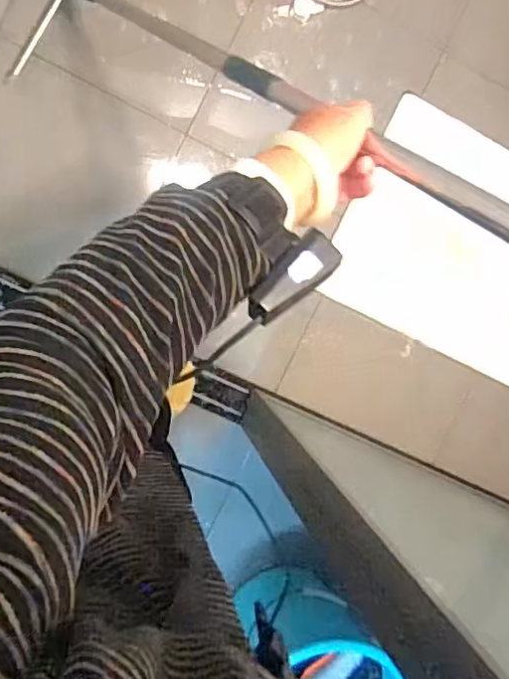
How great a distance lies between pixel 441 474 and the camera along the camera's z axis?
4.262ft

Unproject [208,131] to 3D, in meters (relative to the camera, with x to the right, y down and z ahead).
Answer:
(-0.087, -0.396, 1.091)

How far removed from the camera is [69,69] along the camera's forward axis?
0.991 meters

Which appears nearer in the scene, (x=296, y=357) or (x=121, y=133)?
(x=121, y=133)

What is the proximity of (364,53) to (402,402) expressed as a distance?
712 millimetres

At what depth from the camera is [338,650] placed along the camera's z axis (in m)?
1.134

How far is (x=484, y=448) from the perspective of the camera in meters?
1.347

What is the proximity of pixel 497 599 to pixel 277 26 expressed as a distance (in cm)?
109.4

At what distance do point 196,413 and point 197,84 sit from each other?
624mm

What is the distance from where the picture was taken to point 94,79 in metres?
1.010

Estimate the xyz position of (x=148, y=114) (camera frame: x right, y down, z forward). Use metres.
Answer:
(-0.198, -0.422, 1.062)

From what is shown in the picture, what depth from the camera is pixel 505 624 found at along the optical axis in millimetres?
1129

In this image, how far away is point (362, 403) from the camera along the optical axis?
51.49 inches

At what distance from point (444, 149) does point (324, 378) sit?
52.5cm

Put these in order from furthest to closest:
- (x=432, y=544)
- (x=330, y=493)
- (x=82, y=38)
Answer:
(x=432, y=544)
(x=82, y=38)
(x=330, y=493)

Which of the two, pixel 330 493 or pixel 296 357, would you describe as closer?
pixel 330 493

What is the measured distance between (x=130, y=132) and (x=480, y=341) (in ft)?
3.370

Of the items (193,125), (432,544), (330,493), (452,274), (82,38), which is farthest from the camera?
(452,274)

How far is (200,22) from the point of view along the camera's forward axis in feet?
3.469

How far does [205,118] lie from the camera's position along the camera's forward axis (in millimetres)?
1081

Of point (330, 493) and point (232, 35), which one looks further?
point (232, 35)

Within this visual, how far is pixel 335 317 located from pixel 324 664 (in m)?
0.613

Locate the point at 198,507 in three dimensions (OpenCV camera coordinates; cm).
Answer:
(-11.6, 32.6, 123.4)
